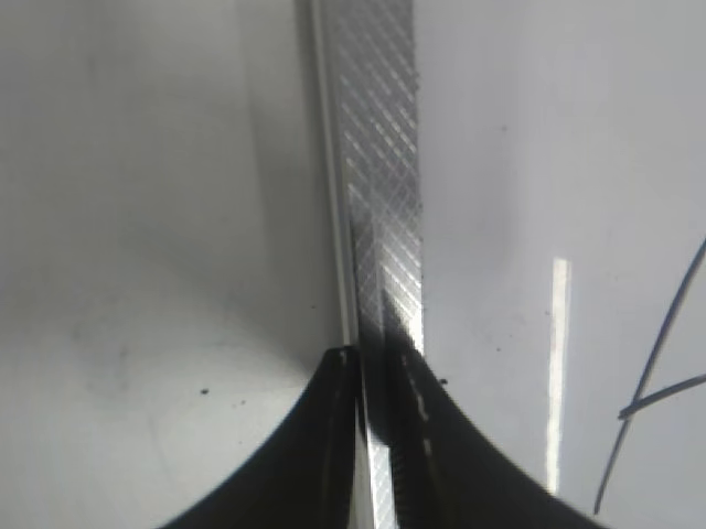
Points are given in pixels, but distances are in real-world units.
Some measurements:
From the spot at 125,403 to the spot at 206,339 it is 22 millimetres.
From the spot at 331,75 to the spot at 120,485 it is 97 millimetres.
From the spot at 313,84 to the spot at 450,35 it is 27 millimetres.
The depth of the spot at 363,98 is 98 millimetres.
